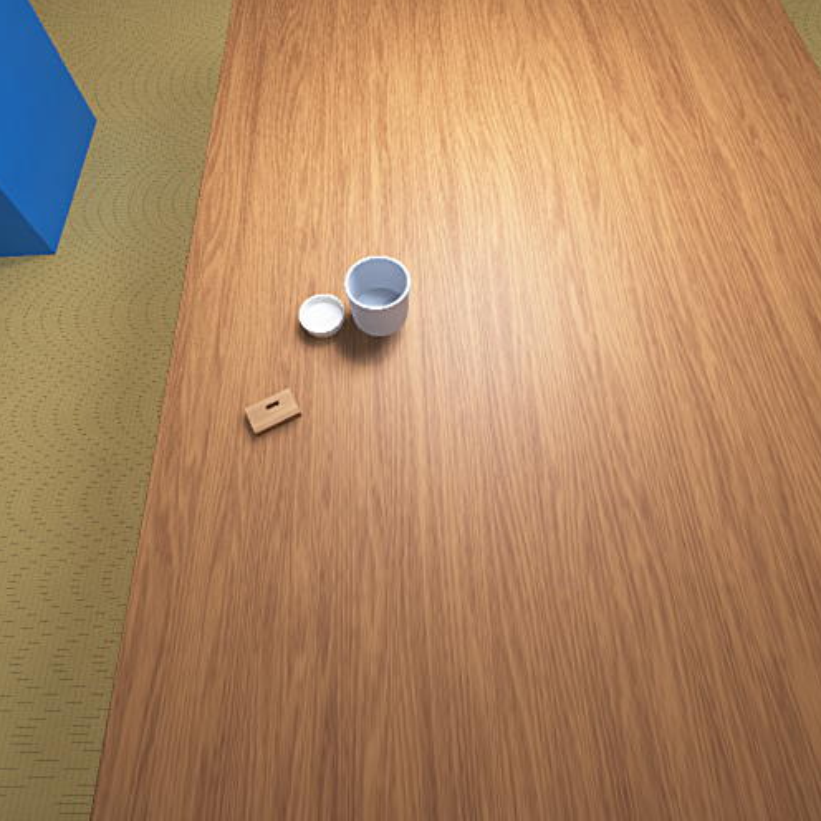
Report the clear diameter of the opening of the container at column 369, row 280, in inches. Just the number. 3.4
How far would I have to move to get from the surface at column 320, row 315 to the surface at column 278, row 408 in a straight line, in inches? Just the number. 6.4
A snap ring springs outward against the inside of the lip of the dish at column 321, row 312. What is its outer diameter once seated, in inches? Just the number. 2.5
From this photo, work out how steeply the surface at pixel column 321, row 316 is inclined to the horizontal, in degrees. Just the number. 0
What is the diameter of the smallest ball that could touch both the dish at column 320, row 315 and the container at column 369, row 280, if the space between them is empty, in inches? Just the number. 0.4
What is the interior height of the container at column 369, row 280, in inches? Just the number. 2.8
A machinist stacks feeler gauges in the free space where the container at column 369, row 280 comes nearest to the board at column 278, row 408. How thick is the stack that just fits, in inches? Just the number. 5.4
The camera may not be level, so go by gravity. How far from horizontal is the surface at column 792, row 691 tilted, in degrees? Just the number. 0
